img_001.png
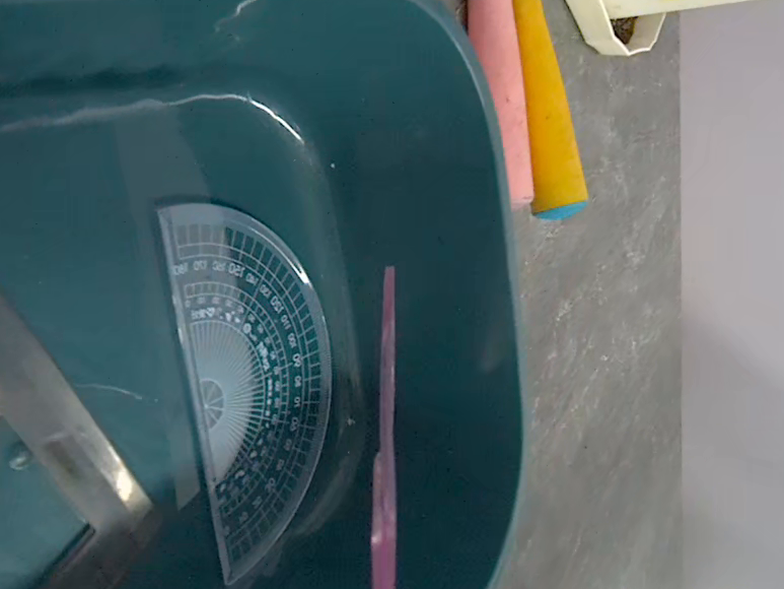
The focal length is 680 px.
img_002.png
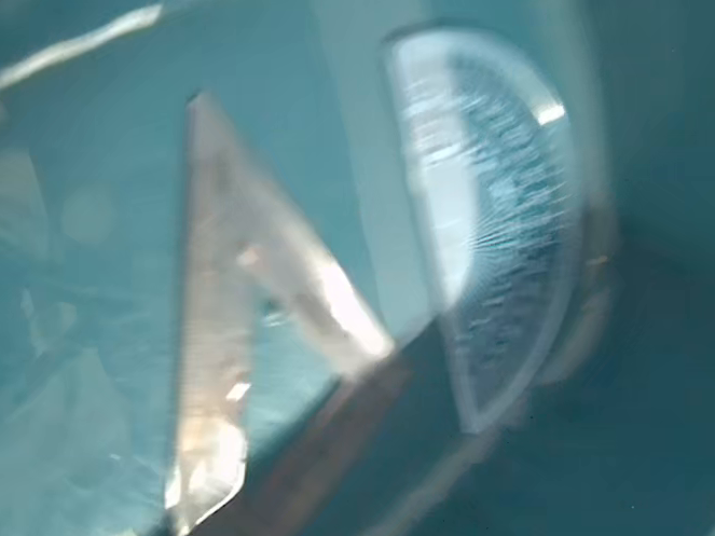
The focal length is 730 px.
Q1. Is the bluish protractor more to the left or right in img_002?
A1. right

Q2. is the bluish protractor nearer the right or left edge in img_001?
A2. left

